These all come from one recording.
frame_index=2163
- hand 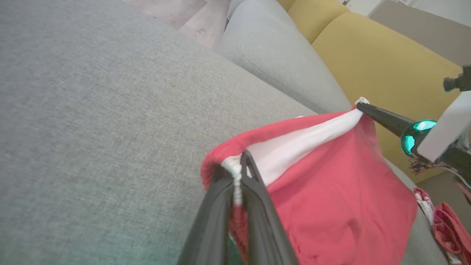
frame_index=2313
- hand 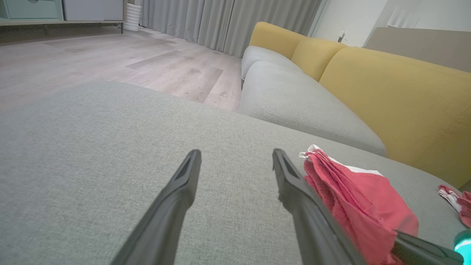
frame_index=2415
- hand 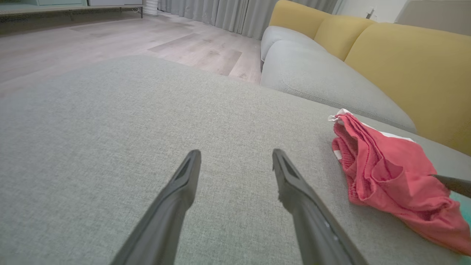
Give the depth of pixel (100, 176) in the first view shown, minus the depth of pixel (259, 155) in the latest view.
-12.7 cm
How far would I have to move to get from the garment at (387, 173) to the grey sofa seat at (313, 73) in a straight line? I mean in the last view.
approx. 63.5 cm
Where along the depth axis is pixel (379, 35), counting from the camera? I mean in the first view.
approx. 86.6 cm
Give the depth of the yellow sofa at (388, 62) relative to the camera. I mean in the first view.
approx. 74.7 cm
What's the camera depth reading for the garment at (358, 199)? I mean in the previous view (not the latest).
approx. 18.6 cm
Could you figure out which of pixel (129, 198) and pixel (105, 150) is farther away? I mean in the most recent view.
pixel (105, 150)
